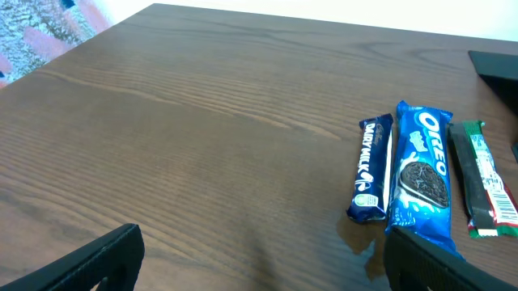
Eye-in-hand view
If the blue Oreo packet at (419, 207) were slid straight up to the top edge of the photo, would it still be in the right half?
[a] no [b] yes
[b]

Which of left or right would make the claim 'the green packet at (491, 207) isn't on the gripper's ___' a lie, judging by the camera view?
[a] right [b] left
[a]

